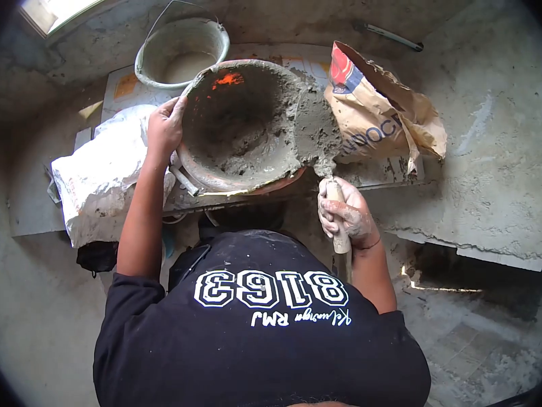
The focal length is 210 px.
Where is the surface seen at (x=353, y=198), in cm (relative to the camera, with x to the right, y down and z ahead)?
(13.3, -0.8, 31.9)

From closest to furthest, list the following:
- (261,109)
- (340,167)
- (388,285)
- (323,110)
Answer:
1. (323,110)
2. (388,285)
3. (261,109)
4. (340,167)

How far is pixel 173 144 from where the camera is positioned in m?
0.336

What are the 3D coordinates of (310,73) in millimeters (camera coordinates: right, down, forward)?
(128, -424, 579)

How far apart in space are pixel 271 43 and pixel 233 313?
0.744 m

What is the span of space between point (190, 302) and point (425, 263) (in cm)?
226.2

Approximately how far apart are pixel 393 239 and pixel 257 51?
1762 millimetres

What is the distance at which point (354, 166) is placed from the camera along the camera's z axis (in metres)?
0.608

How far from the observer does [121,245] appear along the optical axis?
30.4cm

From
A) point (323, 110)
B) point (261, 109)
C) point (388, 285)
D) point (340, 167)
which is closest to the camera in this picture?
point (323, 110)

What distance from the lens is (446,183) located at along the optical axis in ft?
1.816

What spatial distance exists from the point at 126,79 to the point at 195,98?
1.359 ft

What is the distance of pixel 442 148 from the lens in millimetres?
418

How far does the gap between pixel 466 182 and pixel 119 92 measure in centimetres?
119.1

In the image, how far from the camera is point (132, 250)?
0.975 ft

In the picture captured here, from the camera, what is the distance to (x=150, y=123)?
1.040 feet

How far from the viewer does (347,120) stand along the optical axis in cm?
44.9

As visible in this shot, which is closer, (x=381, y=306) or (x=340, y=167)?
(x=381, y=306)

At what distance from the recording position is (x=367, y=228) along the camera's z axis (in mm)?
303

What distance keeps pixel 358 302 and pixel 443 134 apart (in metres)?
0.526

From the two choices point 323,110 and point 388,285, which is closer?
point 323,110

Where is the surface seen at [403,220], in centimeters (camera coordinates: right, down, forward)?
(62.2, 8.2, 83.5)
